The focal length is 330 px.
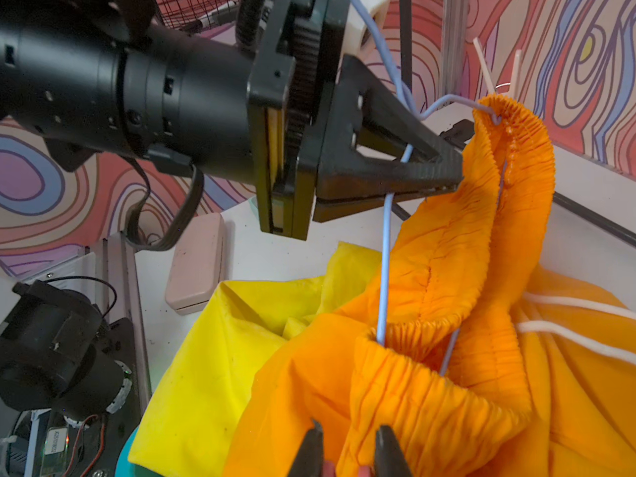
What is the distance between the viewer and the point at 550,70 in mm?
556

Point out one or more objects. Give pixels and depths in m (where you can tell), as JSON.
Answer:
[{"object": "orange shorts", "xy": [562, 448], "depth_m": 0.142}, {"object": "yellow shorts", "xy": [221, 360], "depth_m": 0.255}, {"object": "pale blue hanger", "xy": [384, 266]}]

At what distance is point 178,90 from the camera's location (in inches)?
5.65

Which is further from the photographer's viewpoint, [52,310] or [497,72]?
[497,72]

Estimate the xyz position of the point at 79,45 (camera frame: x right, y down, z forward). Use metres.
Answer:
(-0.090, -0.069, 0.142)

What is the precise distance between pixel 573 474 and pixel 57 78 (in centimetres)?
26.8

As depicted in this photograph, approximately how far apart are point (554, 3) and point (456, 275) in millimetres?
590

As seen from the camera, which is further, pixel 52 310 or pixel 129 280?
pixel 129 280

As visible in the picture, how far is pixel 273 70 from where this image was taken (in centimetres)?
11.8

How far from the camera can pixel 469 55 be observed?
702 mm

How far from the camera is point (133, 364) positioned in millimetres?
428

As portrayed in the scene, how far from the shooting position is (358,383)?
11.1cm

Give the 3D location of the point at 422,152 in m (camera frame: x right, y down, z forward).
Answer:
(0.055, -0.041, 0.171)

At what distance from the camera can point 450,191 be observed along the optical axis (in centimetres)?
17.0

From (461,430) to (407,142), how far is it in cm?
12.4

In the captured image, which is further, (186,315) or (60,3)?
(186,315)

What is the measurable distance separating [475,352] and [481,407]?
56 mm

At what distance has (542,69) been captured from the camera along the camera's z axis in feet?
1.86
